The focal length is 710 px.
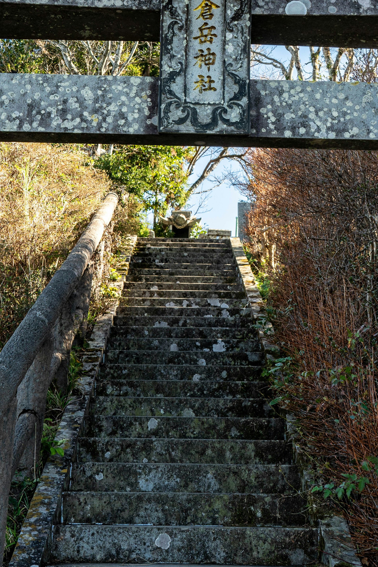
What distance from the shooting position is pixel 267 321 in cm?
775

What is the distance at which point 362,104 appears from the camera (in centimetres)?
378

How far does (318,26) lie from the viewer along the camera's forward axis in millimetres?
3948

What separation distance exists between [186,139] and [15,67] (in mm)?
12950

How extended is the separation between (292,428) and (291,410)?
0.28 metres

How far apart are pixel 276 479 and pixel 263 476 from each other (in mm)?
92

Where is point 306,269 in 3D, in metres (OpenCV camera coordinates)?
(1.22, -0.15, 7.34)

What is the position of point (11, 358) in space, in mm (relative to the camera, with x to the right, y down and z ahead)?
(-1062, 439, 4360)

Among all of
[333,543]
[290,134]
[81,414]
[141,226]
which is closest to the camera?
[290,134]

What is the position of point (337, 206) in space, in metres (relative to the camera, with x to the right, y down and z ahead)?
(1.42, -0.74, 6.67)

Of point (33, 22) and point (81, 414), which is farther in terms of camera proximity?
point (81, 414)

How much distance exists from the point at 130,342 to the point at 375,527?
355 centimetres

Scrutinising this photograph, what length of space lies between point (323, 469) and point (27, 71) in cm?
1438

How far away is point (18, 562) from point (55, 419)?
154 centimetres

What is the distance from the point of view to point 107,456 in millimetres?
5447

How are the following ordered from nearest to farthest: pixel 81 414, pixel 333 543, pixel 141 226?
pixel 333 543
pixel 81 414
pixel 141 226

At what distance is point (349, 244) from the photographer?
629 cm

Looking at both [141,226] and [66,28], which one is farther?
[141,226]

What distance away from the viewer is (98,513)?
4856mm

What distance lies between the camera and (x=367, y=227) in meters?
6.20

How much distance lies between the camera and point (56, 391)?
587cm

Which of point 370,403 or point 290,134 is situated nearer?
point 290,134

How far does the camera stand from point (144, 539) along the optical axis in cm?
458
